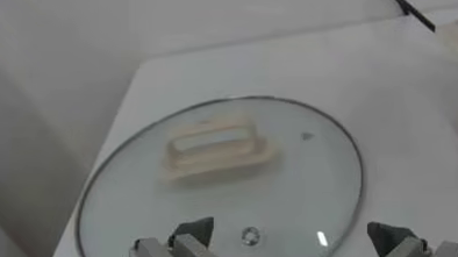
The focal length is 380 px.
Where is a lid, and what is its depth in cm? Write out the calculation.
Location: (250, 161)
Endpoints: (77, 217), (362, 162)
Apparent size = √((362 - 77)² + (217 - 162)²) = 290 px
Physical size ≈ 28.0 cm
Distance = focal length · physical size / apparent size = 380 · 28.0 / 290 = 36.7 cm
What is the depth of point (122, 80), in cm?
65.7
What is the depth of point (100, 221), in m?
0.35
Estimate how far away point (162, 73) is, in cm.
58.9
